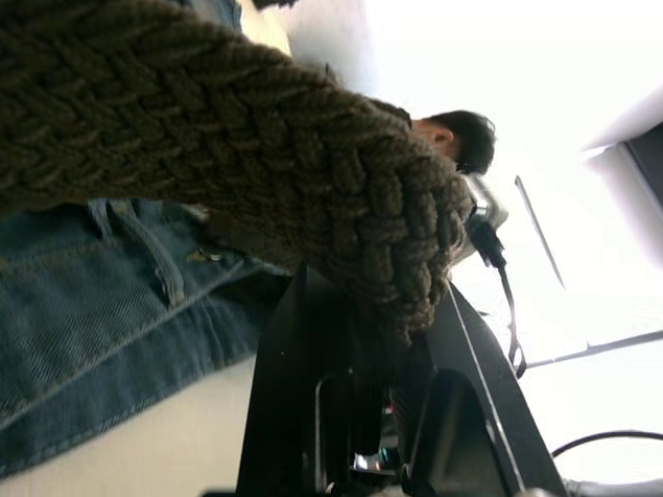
Out of pixel <202, 292> and the braid @ <207, 155>, closest to the camera is the braid @ <207, 155>.
The segment joining pixel <202, 292> and the braid @ <207, 155> has a length of 192 mm.
In the depth comparison of pixel <105, 426> and pixel <203, 396>, the closer one is pixel <105, 426>.
Seen from the camera, pixel <85, 373> lies at a depth of 161 mm.
Of pixel <18, 421> and pixel <23, 196>, the lower depth value goes to pixel <23, 196>.
